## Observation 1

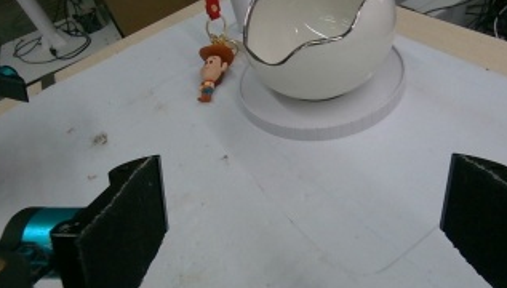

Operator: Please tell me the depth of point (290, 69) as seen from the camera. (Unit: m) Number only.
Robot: 0.273
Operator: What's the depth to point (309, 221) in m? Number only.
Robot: 0.253
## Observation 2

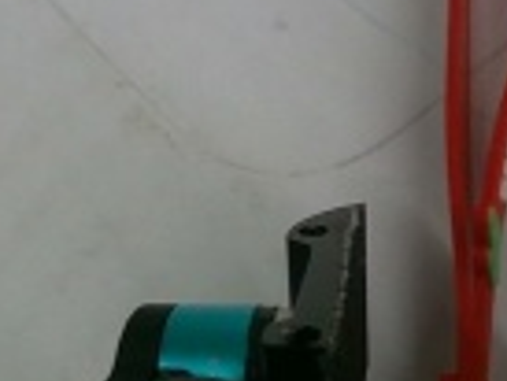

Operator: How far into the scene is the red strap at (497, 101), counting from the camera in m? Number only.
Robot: 0.125
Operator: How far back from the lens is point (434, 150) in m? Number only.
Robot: 0.125
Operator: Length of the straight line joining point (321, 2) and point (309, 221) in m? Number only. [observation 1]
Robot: 0.215
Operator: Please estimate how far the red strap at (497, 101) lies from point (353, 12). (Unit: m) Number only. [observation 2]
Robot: 0.029
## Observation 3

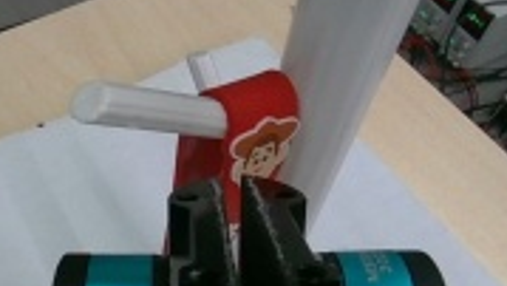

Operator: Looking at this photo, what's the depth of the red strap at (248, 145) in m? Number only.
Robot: 0.107
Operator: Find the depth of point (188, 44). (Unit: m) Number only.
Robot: 0.367
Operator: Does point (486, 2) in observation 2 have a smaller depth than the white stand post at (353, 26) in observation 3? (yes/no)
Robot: no
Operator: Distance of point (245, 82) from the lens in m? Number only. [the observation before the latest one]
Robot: 0.137
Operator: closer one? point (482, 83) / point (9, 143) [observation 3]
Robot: point (9, 143)
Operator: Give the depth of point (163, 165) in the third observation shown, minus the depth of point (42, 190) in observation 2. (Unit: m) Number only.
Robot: 0.151
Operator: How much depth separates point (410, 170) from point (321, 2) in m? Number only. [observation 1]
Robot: 0.076
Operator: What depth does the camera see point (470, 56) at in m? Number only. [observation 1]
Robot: 0.358
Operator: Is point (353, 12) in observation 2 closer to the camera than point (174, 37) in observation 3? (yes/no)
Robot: yes
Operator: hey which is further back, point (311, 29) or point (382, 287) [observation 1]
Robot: point (311, 29)
